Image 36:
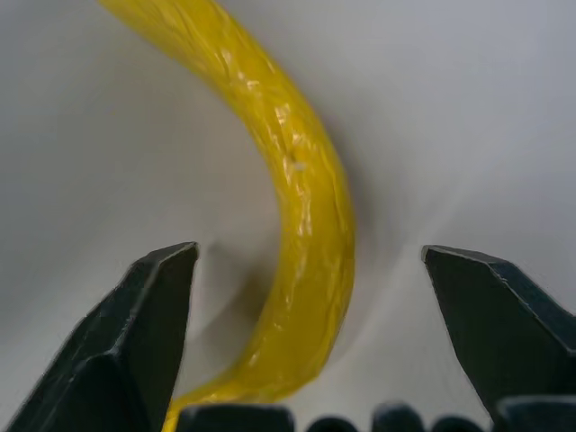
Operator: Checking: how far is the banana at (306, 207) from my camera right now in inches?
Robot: 3.8
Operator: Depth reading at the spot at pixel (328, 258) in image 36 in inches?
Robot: 3.8
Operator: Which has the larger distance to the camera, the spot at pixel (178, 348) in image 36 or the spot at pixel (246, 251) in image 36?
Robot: spot at pixel (246, 251) in image 36
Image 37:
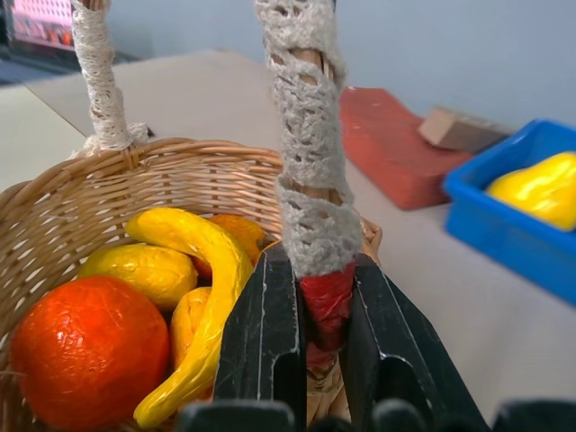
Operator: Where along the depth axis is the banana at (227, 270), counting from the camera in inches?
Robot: 7.3
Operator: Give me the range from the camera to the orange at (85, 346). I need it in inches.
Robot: 5.9
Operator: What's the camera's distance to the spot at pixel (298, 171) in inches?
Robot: 2.5
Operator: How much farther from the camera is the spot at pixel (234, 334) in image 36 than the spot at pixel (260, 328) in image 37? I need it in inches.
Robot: 2.0
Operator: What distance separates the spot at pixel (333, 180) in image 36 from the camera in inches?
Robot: 3.8
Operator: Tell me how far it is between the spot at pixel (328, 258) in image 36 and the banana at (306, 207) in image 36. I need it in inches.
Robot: 0.6
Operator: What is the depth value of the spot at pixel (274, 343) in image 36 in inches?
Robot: 3.8
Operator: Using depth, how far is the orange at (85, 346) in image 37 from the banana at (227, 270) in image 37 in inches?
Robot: 2.8
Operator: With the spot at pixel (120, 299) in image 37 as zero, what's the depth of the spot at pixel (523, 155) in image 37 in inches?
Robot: 9.3
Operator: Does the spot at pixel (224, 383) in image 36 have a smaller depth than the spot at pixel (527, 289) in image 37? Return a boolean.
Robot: True
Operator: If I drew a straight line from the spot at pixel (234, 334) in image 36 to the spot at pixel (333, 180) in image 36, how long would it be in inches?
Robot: 2.3
